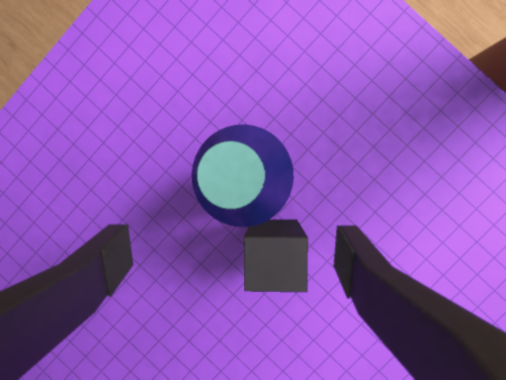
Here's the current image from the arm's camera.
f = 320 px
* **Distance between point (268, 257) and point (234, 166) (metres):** 0.10
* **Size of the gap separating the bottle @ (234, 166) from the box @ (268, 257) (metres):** 0.01
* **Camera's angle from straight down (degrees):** 4
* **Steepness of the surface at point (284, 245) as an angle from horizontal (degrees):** 0
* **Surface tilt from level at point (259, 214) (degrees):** 62
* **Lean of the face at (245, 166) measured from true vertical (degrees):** 90
